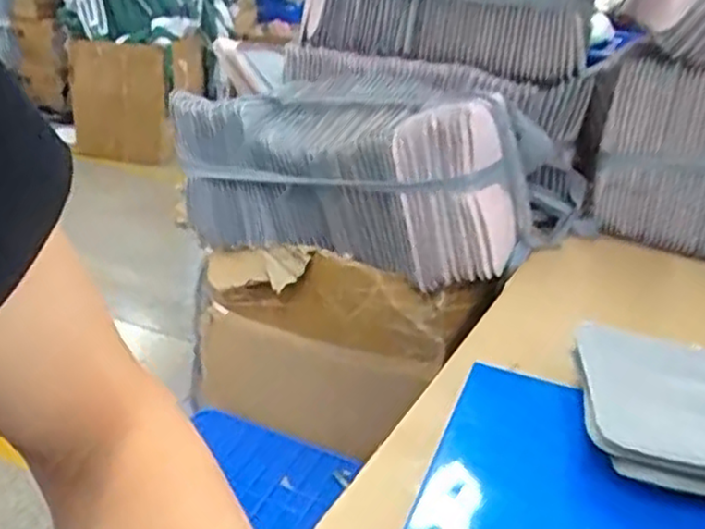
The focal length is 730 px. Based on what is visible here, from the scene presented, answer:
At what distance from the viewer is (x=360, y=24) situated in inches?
46.98

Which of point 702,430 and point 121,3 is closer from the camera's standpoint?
point 702,430

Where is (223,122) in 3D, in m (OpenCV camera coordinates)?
(-0.180, -0.197, 1.008)

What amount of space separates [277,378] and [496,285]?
420mm

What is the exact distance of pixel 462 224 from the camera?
2.943ft

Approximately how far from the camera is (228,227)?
1022mm

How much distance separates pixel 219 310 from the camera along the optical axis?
1.097 metres

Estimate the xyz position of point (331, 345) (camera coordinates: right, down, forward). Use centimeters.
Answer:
(-3.0, 11.5, 103.7)

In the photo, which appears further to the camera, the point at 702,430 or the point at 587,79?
the point at 587,79

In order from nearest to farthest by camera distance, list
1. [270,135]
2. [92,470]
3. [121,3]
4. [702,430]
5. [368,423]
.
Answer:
[92,470]
[702,430]
[270,135]
[368,423]
[121,3]

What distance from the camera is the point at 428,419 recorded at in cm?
65.0

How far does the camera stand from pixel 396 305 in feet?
3.143

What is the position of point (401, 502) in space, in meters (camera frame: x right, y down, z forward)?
(0.040, 0.195, 0.600)

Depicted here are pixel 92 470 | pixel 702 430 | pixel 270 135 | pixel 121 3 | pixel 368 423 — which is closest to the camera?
pixel 92 470

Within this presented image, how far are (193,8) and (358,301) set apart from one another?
203.8 centimetres

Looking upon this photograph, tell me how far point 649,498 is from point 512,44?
784 mm

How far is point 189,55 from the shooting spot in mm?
2735

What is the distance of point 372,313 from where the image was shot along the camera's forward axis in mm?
981

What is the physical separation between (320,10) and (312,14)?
1.4 centimetres

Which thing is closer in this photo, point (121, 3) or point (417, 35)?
point (417, 35)

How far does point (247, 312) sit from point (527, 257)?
0.406 metres

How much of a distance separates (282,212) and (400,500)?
50.2cm

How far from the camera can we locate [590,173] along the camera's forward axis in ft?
4.049
